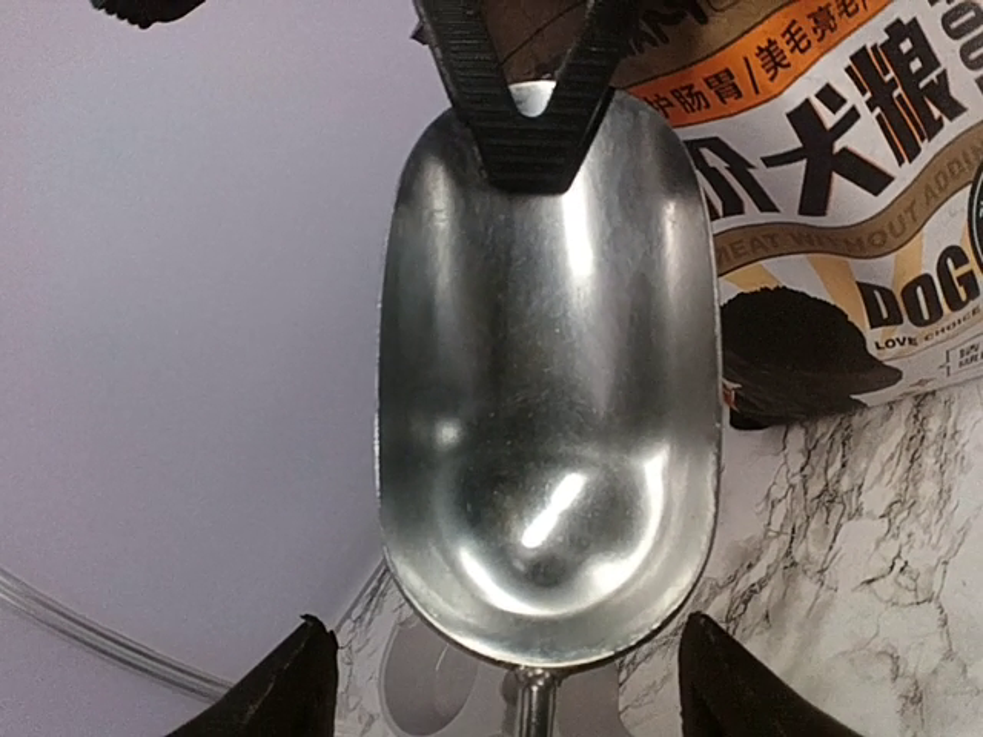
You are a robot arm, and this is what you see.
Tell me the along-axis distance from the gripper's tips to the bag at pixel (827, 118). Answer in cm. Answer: approx. 8.4 cm
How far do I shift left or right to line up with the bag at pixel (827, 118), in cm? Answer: 9.9 cm to the right
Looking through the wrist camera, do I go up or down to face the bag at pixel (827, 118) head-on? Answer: up
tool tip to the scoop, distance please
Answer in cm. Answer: approx. 4.6 cm
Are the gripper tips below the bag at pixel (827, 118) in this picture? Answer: yes
